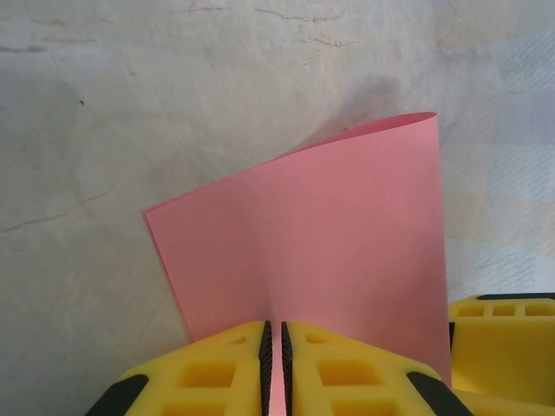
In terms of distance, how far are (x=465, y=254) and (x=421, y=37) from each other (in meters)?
0.113

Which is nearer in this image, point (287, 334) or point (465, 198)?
point (287, 334)

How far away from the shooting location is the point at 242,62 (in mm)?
77

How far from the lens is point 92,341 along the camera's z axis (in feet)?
0.217

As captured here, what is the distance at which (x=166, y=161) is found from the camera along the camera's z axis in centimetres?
7.0

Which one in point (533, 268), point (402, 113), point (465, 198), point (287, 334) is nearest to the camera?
point (287, 334)

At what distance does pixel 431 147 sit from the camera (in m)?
0.121

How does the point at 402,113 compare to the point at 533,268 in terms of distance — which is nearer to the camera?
the point at 402,113

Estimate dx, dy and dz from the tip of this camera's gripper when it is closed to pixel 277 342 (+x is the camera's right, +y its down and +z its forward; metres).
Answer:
(0.001, 0.003, 0.004)

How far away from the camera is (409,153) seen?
11.9 cm

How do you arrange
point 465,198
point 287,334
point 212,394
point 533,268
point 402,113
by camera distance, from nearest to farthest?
point 212,394
point 287,334
point 402,113
point 465,198
point 533,268

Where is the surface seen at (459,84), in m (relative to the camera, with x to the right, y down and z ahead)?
(0.080, -0.053, 0.144)

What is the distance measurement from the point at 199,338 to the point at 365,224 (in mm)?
62

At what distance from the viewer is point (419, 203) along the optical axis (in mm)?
126

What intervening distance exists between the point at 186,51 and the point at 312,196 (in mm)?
49

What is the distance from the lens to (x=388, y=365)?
6.5cm

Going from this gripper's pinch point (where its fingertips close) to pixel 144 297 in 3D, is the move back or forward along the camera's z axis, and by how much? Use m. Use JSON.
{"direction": "back", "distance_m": 0.021}

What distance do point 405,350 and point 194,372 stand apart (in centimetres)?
9.8

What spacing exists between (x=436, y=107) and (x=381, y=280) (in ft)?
0.238

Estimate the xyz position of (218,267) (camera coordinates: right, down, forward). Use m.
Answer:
(-0.013, 0.014, 0.081)

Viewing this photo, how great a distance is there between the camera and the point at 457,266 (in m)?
0.173

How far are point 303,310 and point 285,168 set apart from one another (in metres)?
0.043

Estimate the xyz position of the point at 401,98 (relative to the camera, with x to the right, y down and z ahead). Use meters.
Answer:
(0.045, -0.039, 0.119)

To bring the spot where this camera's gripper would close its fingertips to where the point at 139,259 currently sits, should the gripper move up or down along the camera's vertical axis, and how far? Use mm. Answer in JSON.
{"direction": "up", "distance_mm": 25}

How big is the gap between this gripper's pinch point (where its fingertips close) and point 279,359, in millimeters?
9

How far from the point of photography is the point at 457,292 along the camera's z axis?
178 mm

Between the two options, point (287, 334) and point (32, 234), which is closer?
point (32, 234)
